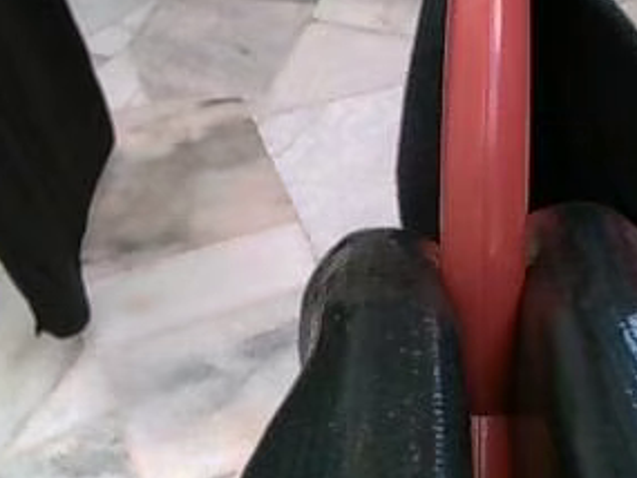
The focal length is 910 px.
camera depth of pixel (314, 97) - 130.5 centimeters
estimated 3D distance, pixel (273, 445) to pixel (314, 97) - 125.6 centimeters
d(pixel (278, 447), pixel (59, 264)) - 99.0 centimeters
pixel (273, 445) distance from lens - 6.8 centimeters
